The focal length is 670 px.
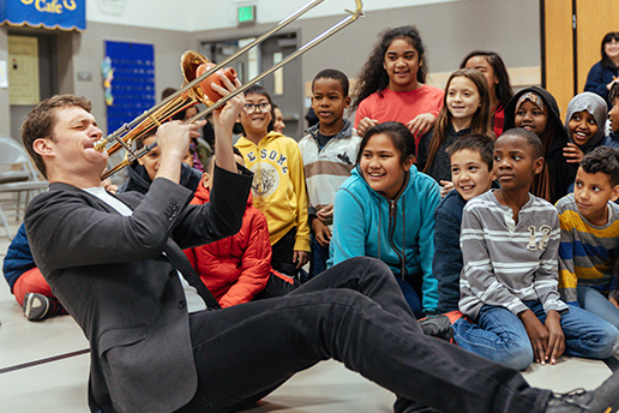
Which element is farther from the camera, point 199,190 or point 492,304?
point 199,190

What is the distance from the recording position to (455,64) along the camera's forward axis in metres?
7.54

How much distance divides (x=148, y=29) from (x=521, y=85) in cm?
497

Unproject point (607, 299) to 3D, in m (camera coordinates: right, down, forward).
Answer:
(1.15, 0.36, 2.60)

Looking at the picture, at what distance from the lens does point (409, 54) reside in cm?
334

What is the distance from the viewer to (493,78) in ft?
10.9

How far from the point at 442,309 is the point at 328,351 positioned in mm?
1132

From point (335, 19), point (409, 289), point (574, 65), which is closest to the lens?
point (409, 289)

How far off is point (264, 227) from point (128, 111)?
6.59 m

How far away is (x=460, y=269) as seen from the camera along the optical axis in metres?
2.52

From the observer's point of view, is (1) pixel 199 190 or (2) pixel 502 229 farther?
(1) pixel 199 190

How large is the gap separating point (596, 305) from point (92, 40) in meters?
7.47

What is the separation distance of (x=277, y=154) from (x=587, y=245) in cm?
146

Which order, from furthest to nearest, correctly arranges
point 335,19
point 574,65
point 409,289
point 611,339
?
point 335,19, point 574,65, point 409,289, point 611,339

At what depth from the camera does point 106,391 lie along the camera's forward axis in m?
1.77

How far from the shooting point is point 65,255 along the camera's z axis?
1586 mm

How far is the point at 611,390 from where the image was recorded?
1.39 m

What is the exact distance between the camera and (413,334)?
1446 mm

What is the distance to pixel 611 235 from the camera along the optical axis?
257cm

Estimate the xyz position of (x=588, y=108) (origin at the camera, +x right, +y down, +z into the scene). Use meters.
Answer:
(1.28, -0.45, 3.07)

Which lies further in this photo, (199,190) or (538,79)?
(538,79)

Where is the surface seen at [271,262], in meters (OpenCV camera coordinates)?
(-0.18, 0.27, 3.23)

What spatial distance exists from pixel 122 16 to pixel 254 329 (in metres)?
8.08
